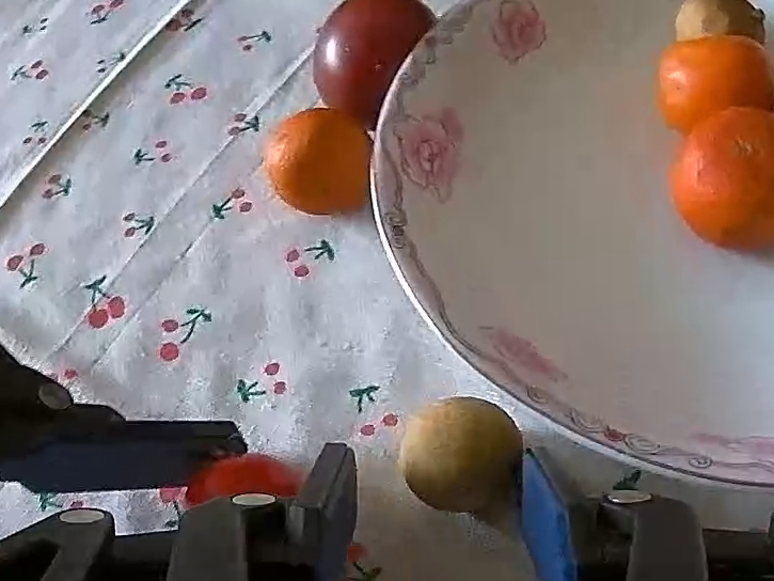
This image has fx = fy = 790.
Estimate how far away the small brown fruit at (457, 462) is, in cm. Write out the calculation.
Physical size ≈ 2.4 cm
Endpoints: (448, 511), (470, 397)
Size in pixels = sqrt((470 - 448)^2 + (511 - 397)^2) = 116 px
Distance from the camera = focal length * physical size / size in pixels = 790 * 2.4 / 116 = 16.3 cm
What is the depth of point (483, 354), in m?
0.154
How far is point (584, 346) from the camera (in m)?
0.178
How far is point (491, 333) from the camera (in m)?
0.167
